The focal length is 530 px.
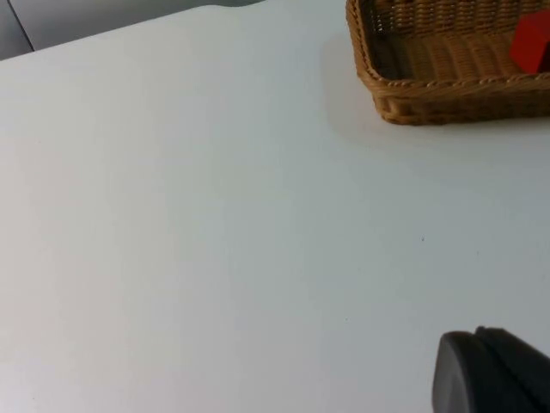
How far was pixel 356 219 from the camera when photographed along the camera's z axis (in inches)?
18.85

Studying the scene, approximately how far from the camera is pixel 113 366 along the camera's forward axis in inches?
16.12

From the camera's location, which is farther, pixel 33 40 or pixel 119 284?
pixel 33 40

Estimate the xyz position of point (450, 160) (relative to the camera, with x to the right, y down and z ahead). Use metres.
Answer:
(0.168, -0.054, 0.518)

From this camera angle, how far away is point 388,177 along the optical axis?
508 millimetres

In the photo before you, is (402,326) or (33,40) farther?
(33,40)

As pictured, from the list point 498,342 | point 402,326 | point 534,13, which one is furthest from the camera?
point 534,13

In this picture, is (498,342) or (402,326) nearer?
(498,342)

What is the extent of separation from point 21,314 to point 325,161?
1.008ft

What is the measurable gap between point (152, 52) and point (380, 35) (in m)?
0.287

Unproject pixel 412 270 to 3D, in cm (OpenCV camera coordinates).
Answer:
(11.2, 4.5, 43.9)

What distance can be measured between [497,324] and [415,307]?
6.0 centimetres

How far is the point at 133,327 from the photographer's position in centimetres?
42.9

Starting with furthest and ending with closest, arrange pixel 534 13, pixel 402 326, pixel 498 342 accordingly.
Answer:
pixel 534 13 → pixel 402 326 → pixel 498 342

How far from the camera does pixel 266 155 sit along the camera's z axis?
54.1 centimetres

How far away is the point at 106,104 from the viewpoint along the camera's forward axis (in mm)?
618

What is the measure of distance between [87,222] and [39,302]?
0.288 ft

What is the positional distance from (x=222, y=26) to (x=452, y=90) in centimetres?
33.9

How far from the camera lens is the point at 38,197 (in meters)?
0.531

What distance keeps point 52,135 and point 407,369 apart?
1.472ft

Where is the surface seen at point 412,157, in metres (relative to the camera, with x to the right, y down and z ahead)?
(0.133, -0.058, 0.524)

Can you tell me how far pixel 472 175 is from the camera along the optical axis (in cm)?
50.1

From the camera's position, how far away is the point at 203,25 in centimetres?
70.7
